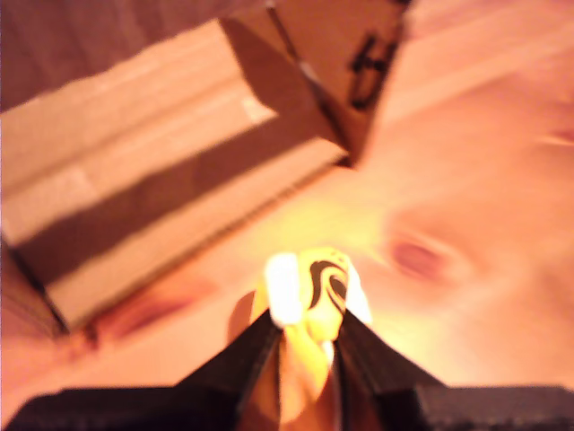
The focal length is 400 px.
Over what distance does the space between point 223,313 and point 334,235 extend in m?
0.069

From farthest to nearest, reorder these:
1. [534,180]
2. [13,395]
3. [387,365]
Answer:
[534,180] > [13,395] > [387,365]

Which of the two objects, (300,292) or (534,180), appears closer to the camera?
(300,292)

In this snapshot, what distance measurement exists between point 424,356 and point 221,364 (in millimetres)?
129

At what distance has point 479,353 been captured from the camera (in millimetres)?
188

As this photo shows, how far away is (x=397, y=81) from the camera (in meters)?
0.268

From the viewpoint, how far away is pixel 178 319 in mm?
183

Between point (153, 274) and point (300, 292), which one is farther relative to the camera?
point (153, 274)

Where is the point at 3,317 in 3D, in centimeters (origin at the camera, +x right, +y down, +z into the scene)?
(-12.5, 4.3, 17.7)

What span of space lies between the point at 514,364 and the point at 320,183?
0.128 m

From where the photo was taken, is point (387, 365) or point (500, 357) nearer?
point (387, 365)

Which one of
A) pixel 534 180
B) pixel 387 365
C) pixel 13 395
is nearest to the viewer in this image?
pixel 387 365

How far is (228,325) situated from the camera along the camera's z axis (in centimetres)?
18.3

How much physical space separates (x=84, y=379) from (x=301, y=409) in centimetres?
11.7

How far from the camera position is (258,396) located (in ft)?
0.268

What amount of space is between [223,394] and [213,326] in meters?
0.124

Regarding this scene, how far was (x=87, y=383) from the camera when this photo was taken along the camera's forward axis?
6.59 inches

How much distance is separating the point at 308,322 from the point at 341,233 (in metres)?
0.118

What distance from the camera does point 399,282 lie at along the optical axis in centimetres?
20.1

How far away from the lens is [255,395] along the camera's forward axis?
3.08 inches

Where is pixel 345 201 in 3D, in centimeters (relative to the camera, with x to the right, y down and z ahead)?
(3.1, -1.0, 22.1)

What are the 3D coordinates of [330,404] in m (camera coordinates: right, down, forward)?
(0.009, 0.043, 0.094)

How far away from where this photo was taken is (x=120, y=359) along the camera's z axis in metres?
0.173
